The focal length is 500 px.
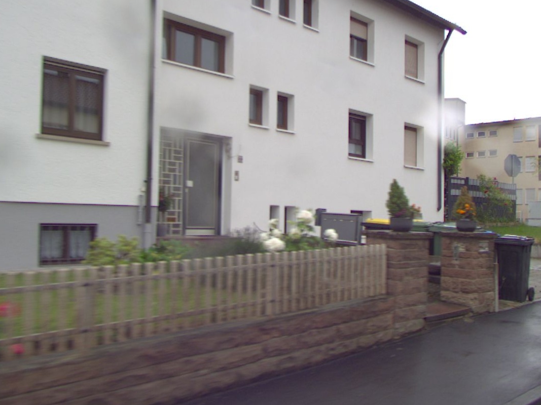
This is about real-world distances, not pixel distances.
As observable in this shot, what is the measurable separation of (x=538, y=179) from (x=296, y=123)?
5127 cm

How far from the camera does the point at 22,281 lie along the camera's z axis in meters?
5.58

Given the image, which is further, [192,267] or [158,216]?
[158,216]

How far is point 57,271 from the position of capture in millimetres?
7128

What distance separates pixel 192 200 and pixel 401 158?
24.2 ft

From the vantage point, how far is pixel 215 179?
1119cm

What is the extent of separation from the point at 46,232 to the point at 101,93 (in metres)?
2.53

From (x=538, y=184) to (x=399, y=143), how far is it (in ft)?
154

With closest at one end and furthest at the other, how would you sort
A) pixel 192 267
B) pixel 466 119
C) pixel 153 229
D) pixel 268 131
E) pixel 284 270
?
pixel 284 270 → pixel 192 267 → pixel 153 229 → pixel 268 131 → pixel 466 119

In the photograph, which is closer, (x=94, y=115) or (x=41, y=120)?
(x=41, y=120)

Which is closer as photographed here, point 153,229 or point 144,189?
point 144,189

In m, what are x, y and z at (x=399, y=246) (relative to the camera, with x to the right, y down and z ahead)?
(1.32, 0.43, 5.24)

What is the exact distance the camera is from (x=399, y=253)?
526 centimetres

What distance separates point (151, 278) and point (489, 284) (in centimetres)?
432

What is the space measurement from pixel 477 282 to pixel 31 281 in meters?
5.38

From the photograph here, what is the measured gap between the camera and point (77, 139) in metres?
8.30

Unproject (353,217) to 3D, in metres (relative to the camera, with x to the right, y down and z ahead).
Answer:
(1.44, 0.26, 8.92)

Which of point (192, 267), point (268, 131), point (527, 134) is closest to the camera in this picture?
point (192, 267)

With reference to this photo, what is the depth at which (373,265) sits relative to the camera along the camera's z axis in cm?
512

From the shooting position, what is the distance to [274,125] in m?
11.9

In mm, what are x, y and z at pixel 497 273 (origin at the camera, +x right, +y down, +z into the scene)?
(2976, 898, 6768)

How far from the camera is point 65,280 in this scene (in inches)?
241

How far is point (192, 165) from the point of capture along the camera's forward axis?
35.6 feet
